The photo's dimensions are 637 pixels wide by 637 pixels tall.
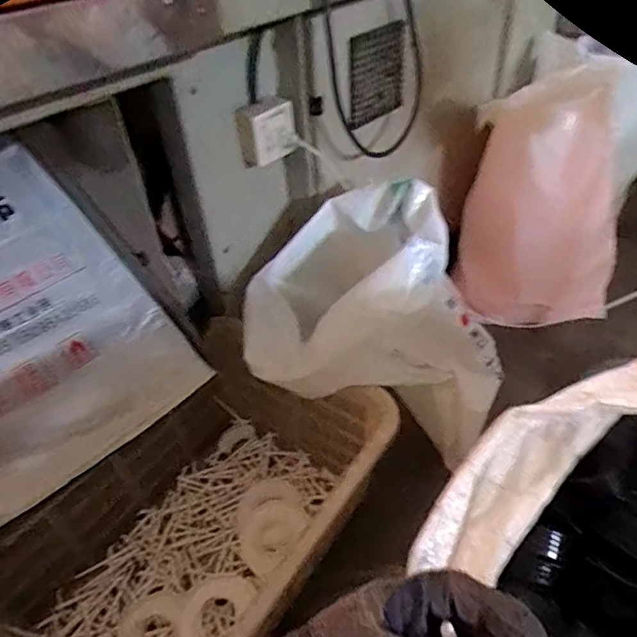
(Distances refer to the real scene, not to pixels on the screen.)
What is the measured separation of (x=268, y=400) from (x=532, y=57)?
1.038 metres

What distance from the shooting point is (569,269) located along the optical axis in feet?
3.827

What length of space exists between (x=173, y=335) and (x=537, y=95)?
0.805 metres

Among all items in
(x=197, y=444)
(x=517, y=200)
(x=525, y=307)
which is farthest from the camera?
(x=525, y=307)

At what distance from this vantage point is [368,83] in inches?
33.73

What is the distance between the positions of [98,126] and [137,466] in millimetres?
578

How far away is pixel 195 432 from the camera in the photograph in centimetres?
100.3

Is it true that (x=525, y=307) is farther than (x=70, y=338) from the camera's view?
Yes

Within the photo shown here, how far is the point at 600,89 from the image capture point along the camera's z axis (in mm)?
905

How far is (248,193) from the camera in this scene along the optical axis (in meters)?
0.875

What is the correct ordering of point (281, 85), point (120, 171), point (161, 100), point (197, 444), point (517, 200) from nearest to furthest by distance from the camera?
point (161, 100) → point (281, 85) → point (120, 171) → point (197, 444) → point (517, 200)

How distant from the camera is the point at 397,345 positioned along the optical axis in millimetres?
809

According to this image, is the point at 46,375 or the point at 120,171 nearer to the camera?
the point at 46,375

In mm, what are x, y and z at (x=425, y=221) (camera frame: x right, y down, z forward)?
(166, -151, 786)

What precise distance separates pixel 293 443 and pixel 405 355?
342 millimetres

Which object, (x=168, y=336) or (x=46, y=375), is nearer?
(x=46, y=375)

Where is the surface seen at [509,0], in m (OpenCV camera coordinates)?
(0.418, -0.698, 1.111)

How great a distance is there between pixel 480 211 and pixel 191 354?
0.760 meters

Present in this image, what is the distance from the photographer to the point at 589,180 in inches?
40.39

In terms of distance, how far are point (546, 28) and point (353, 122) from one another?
685mm

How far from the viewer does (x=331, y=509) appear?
2.266 ft

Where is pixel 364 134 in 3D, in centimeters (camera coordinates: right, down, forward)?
(8.2, -33.0, 90.9)

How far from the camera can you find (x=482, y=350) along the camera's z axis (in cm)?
90.2
